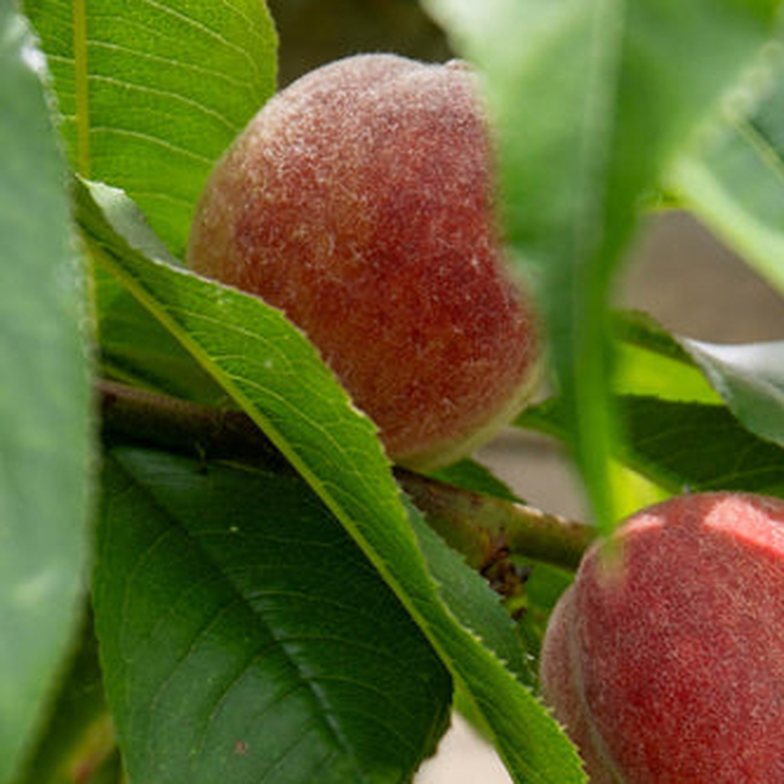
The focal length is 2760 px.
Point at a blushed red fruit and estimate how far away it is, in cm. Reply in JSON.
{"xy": [382, 248], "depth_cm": 42.0}
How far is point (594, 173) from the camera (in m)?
0.273
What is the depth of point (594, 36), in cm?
28.1
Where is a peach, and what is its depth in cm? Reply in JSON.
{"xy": [735, 700], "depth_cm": 42.1}
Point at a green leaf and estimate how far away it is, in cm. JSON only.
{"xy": [375, 528], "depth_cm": 39.2}
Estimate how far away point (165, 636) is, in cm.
41.9
